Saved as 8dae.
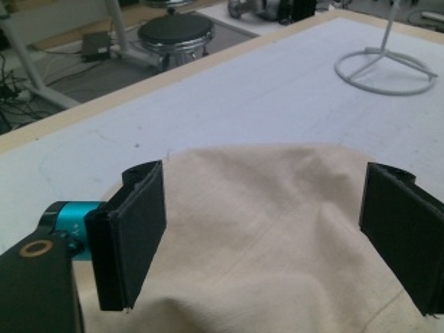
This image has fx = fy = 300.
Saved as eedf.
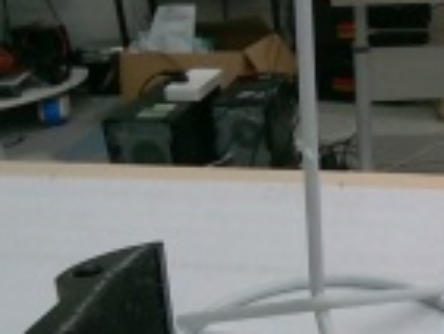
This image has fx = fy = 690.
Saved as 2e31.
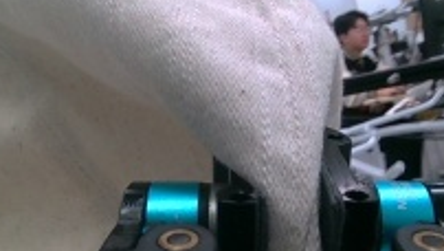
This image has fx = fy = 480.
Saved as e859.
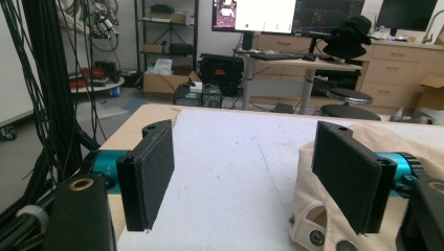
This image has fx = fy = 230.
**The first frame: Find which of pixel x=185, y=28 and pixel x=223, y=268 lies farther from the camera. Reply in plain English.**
Pixel x=185, y=28 is further away.

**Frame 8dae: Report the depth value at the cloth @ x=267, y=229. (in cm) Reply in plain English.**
Depth: 21.9 centimetres.

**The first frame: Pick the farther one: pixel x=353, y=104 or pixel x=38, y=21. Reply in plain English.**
Pixel x=38, y=21, it's more distant.

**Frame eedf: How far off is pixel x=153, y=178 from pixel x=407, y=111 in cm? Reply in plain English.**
~248.6 centimetres

